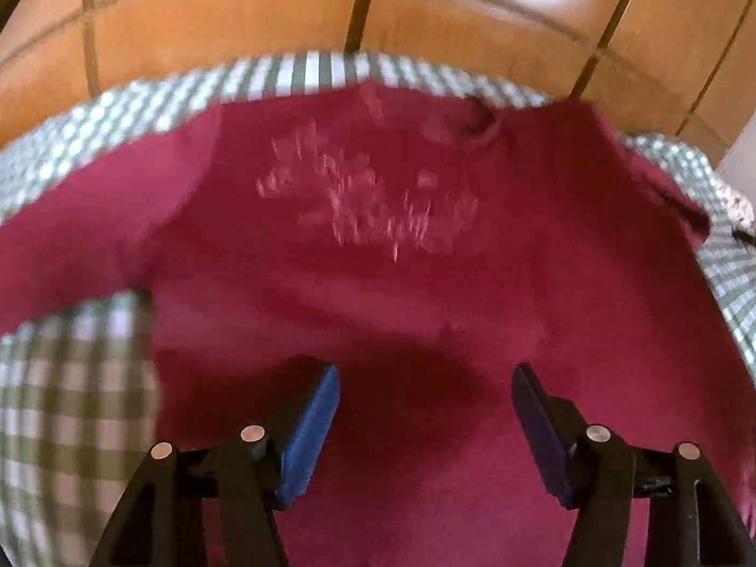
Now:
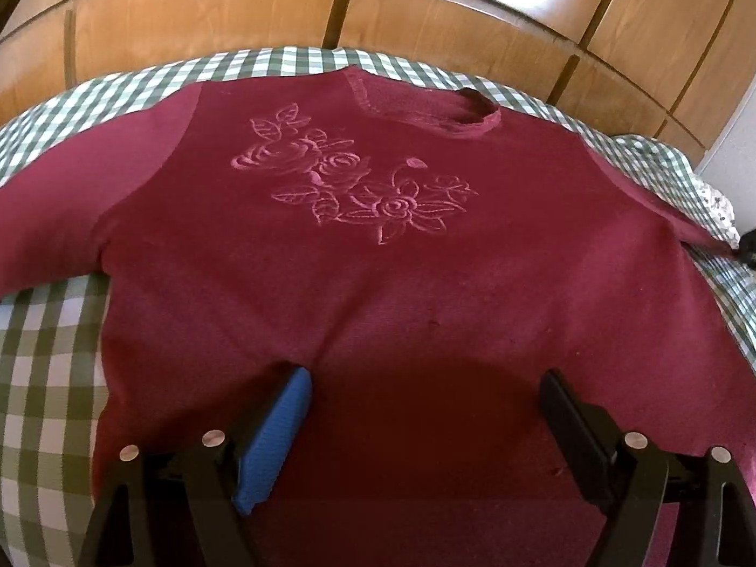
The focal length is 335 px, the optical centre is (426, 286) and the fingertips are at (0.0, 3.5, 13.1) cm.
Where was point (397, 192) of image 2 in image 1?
[410, 209]
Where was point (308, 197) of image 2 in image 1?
[329, 217]
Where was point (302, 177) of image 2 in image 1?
[323, 198]
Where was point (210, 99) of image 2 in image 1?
[232, 122]
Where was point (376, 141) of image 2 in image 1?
[390, 158]
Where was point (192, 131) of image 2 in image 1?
[218, 156]
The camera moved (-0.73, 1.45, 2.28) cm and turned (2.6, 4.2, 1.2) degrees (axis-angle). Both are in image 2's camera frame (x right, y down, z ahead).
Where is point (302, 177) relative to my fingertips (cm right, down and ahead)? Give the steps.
Same point in image 1: (323, 198)
Lens distortion: too large to triangulate
Depth ~ 14.4 cm
Right of the camera ~ -5.8 cm
Down from the camera ~ -5.1 cm
From the fingertips = (right, down, depth) - fingertips = (-5.8, -5.1, 14.4) - (0.0, 3.5, 13.1) = (-5.8, -8.6, 1.3) cm
Between the fingers? no
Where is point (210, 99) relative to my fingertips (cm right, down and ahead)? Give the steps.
Same point in image 1: (232, 122)
Lens distortion: too large to triangulate
Depth ~ 16.0 cm
Right of the camera ~ -14.3 cm
Down from the camera ~ -12.4 cm
From the fingertips = (right, down, depth) - fingertips = (-14.3, -12.4, 16.0) - (0.0, 3.5, 13.1) = (-14.3, -15.9, 2.9) cm
Between the fingers? no
